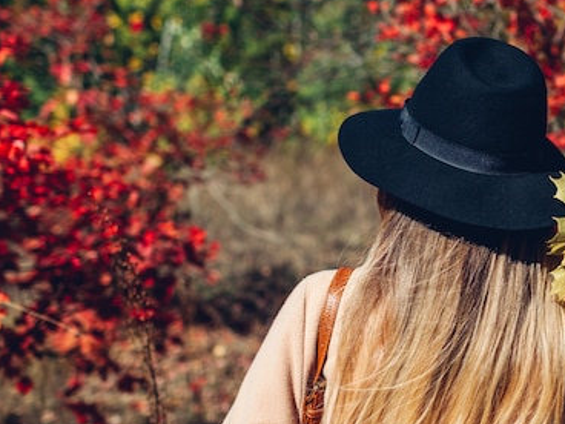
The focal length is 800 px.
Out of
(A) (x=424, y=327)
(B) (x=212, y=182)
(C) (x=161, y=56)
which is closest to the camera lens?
(A) (x=424, y=327)

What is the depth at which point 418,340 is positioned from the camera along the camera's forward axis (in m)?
1.34

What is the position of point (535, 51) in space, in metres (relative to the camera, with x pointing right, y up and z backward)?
(1.18, 0.75, -3.71)

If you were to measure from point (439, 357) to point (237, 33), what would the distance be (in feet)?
30.8

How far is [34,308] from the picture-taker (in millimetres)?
2979

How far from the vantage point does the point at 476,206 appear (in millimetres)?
1318

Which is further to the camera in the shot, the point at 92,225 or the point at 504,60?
the point at 92,225

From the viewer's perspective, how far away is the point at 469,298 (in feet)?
4.37

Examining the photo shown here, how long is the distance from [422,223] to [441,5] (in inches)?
117

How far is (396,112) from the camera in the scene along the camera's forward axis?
161 centimetres

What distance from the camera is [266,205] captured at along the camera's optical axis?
28.3 ft

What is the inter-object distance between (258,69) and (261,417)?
903cm

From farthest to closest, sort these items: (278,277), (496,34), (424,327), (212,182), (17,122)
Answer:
(212,182) > (278,277) > (496,34) > (17,122) > (424,327)

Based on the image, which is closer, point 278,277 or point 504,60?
point 504,60

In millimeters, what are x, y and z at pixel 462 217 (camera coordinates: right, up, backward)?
(298, -9, -1307)

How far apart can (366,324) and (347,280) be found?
89 mm

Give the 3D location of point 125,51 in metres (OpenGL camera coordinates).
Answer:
(-2.11, 2.15, -11.11)

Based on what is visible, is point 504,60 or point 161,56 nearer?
point 504,60

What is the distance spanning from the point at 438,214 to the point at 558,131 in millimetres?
2602

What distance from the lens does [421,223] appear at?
137 centimetres

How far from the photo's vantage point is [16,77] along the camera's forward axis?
9429mm

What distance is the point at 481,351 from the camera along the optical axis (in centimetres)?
133

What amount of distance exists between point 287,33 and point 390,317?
25.3 feet
